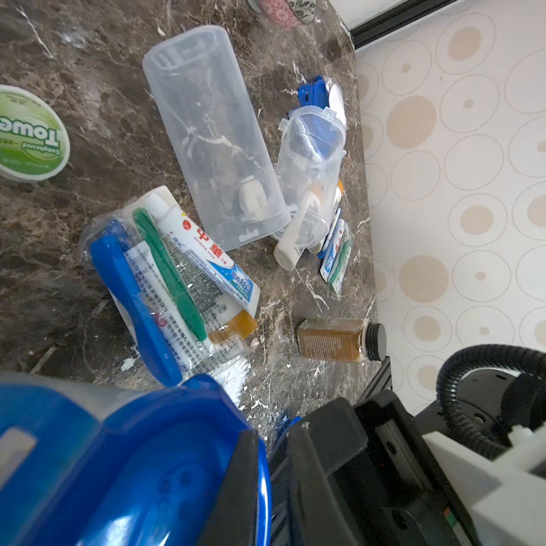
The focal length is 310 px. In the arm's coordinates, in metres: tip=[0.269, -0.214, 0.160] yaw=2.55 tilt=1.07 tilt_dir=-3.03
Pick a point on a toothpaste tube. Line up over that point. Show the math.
Toothpaste tube: at (176, 226)
Where the gripper would land: (62, 385)
Offset right in the image: about 0.035 m
Offset up in the image: about 0.091 m
Image right, in the arm's axes = (cos(yaw), sin(yaw)) = (cos(2.55), sin(2.55)) = (-0.830, 0.558)
Image up, in the arm's axes = (-sin(yaw), cos(yaw)) = (-0.558, -0.830)
Move = offset right * image right + offset up * image up = 0.035 * (-0.830, 0.558) + 0.091 * (-0.558, -0.830) = (-0.080, -0.056) m
Goal = tip + move = (0.269, -0.214) + (-0.080, -0.056) = (0.189, -0.270) m
Length of the move = sqrt((-0.080)^2 + (-0.056)^2) = 0.098 m
Already lined up (within 0.02 m)? 0.098 >= 0.02, so no
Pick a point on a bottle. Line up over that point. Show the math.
Bottle: at (343, 340)
Where the gripper would land: (62, 385)
Offset right in the image: about 0.278 m
Offset up in the image: about 0.011 m
Image right, in the arm's axes = (cos(yaw), sin(yaw)) = (cos(2.55), sin(2.55)) = (-0.830, 0.558)
Image up, in the arm's axes = (-sin(yaw), cos(yaw)) = (-0.558, -0.830)
Move = offset right * image right + offset up * image up = 0.278 * (-0.830, 0.558) + 0.011 * (-0.558, -0.830) = (-0.237, 0.146) m
Goal = tip + move = (0.269, -0.214) + (-0.237, 0.146) = (0.032, -0.068) m
Length of the move = sqrt((-0.237)^2 + 0.146^2) = 0.278 m
Already lined up (within 0.02 m)? 0.278 >= 0.02, so no
